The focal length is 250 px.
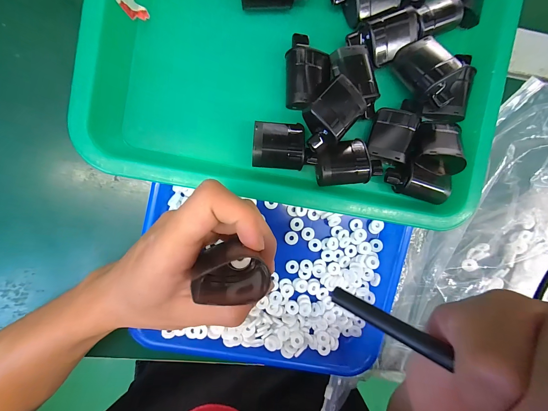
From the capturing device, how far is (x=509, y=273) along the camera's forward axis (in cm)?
28.1

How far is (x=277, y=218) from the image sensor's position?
25.1 cm

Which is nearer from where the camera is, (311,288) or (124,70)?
(124,70)

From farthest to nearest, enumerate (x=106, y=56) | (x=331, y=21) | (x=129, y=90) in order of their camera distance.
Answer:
1. (x=331, y=21)
2. (x=129, y=90)
3. (x=106, y=56)

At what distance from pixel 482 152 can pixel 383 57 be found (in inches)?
4.57

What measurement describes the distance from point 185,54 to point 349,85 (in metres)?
0.146

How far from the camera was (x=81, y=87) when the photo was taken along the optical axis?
0.174 m

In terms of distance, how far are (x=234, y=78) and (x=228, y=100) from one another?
0.067ft

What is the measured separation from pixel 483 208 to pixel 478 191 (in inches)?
3.07

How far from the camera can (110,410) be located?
0.713 feet

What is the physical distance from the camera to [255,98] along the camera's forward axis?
24.6 centimetres

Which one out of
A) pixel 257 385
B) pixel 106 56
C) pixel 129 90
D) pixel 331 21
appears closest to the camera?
pixel 106 56

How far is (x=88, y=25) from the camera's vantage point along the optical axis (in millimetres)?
172

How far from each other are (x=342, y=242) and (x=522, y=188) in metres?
0.193

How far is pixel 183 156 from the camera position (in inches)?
9.02

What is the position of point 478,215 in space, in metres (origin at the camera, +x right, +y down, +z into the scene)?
(0.223, 0.010, 0.269)

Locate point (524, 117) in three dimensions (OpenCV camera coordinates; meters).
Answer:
(0.221, -0.078, 0.218)

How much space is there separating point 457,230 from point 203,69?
1.006ft

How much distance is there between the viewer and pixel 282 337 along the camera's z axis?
0.242m

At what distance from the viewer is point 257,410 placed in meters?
0.293

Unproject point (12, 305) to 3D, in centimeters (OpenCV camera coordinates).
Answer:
(-25.1, 9.6, 23.7)

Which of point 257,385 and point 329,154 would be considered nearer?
point 329,154

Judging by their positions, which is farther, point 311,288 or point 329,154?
point 311,288
